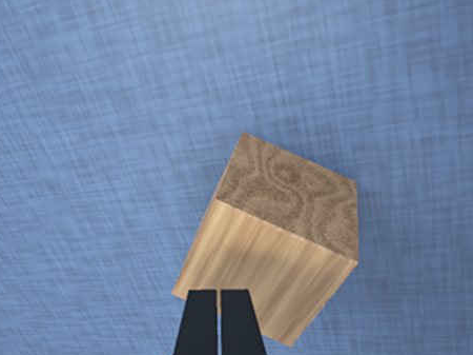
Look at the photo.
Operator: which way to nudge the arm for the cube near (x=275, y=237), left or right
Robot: Looks like right.
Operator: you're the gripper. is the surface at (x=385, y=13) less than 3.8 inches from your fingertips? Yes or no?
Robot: Yes.
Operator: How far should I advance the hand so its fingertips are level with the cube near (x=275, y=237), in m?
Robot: 0.015 metres along the approach axis.
